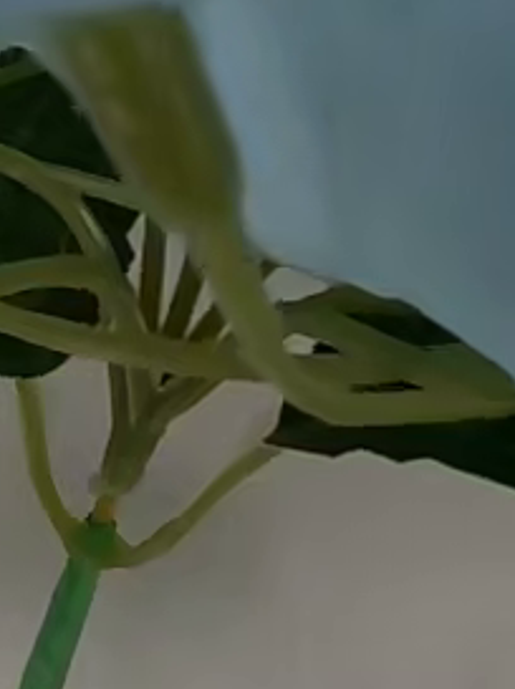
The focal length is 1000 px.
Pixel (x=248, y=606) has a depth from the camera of 15.1cm.
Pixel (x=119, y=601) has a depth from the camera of 14.8cm.
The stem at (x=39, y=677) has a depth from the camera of 15.0cm.
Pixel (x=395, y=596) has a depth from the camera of 15.3cm.
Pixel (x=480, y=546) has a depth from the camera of 15.2cm.
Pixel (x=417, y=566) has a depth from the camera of 15.2cm.
